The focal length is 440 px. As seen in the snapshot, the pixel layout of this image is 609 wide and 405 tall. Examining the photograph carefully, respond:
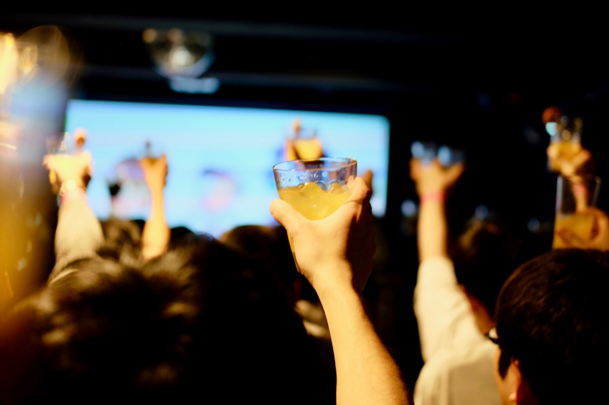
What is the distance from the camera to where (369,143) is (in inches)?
162

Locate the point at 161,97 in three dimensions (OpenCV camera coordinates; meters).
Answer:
(-1.33, -0.98, 4.07)

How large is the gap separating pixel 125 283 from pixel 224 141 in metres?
3.41

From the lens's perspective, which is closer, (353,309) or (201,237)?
(353,309)

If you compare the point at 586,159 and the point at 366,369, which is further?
the point at 586,159

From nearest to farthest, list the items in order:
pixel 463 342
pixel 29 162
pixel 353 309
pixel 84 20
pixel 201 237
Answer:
pixel 353 309 → pixel 201 237 → pixel 29 162 → pixel 463 342 → pixel 84 20

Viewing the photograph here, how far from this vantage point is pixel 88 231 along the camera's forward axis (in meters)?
1.25

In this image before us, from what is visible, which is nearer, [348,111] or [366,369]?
[366,369]

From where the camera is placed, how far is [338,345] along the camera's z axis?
648 mm

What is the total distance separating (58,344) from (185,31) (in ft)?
11.5

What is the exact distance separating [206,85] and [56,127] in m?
1.36

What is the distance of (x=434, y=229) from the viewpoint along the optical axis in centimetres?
157

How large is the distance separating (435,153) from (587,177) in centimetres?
55

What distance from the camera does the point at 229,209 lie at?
3851 millimetres

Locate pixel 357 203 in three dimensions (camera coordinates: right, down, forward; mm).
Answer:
(87, 2, 720)

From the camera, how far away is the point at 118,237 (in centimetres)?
151

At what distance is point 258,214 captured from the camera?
3877 mm

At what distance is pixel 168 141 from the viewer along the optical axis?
3.89m

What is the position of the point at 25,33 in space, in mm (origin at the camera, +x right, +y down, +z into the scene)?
(-2371, -1436, 3713)

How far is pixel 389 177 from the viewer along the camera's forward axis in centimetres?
431

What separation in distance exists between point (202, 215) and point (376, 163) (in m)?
1.66

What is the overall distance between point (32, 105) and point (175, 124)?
1.11 meters

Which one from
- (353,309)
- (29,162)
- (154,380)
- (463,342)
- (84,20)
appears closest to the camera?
(154,380)
